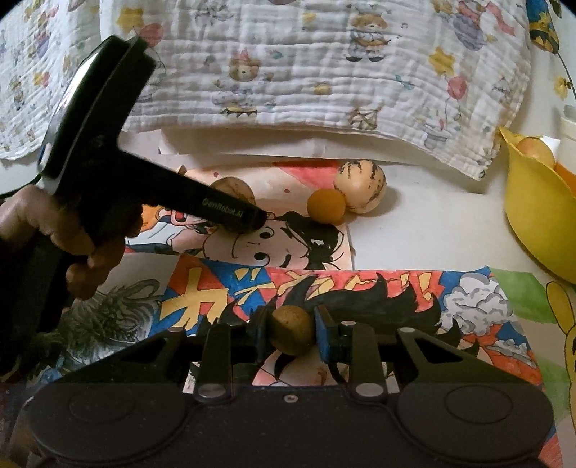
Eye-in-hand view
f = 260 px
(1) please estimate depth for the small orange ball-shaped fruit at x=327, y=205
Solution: ~23.7 cm.
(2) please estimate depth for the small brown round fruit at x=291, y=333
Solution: ~12.7 cm.
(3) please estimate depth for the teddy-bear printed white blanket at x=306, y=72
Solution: ~21.7 cm.
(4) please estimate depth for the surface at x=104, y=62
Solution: ~7.8 cm.
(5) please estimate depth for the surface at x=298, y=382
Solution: ~13.7 cm.
